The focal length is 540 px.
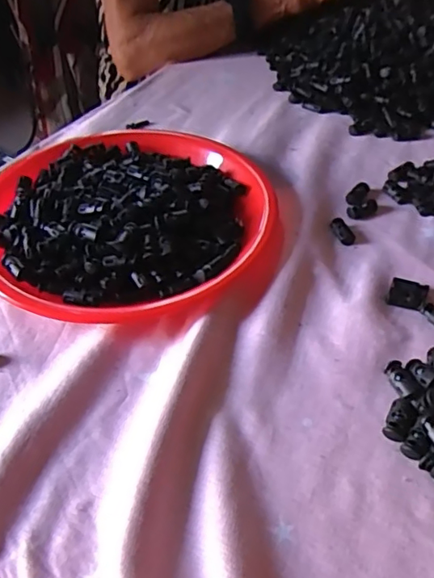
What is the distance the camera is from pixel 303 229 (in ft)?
1.519

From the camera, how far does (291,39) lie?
0.710 m

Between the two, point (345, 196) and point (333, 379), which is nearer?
point (333, 379)

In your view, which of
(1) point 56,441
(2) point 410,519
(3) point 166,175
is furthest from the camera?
(3) point 166,175

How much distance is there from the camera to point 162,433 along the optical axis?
328 mm

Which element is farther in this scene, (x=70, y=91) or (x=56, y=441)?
(x=70, y=91)

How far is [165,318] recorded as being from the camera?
0.404 meters

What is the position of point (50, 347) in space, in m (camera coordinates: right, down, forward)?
(-0.123, 0.043, 0.393)

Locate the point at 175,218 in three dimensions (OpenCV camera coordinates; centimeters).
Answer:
(-3.3, -5.6, 43.3)

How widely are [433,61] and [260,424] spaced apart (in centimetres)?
46.8

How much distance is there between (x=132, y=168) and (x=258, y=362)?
0.231m

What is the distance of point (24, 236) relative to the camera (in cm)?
44.0

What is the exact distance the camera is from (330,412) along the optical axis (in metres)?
0.353

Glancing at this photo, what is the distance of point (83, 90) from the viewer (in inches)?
39.14

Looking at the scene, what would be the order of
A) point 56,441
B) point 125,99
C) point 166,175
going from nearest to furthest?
point 56,441 < point 166,175 < point 125,99

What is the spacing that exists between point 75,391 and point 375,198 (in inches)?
12.60

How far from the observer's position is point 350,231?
46.7 cm

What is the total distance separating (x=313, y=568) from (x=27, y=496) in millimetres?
168

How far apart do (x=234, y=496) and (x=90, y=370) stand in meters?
0.133

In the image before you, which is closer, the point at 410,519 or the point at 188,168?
the point at 410,519

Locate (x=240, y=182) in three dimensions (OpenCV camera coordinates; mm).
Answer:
(21, -98, 500)

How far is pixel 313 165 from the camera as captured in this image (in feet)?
1.768

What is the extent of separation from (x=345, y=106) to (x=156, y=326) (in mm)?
359
